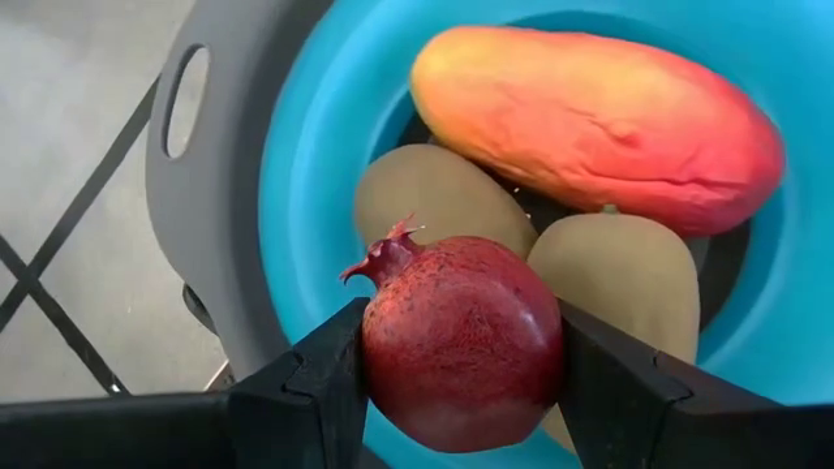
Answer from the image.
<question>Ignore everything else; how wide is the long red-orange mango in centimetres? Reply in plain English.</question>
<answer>Maybe 4.9 cm.</answer>
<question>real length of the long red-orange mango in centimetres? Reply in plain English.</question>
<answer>Around 11.2 cm, longest side.</answer>
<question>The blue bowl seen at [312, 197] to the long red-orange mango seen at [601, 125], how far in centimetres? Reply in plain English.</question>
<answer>~8.9 cm</answer>
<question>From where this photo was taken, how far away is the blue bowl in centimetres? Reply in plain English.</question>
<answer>Roughly 13.8 cm.</answer>
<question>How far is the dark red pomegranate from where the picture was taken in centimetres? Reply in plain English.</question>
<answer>Estimated at 8.2 cm.</answer>
